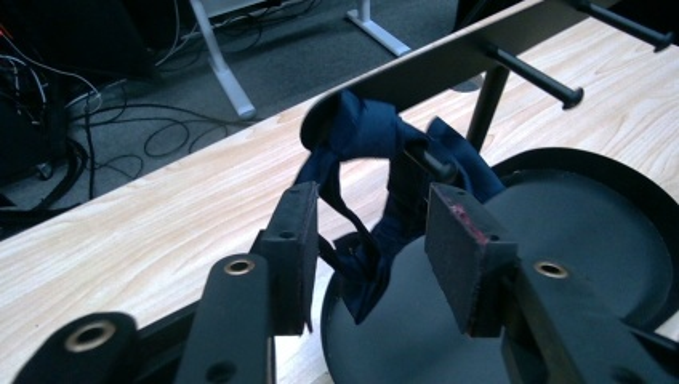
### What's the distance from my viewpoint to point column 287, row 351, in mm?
252

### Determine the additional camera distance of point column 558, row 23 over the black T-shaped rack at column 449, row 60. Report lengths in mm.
32

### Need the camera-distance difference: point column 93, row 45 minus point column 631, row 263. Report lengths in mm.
1008

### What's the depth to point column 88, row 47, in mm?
1287

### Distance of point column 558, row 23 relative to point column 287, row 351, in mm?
260

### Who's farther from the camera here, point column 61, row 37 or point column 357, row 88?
point column 61, row 37

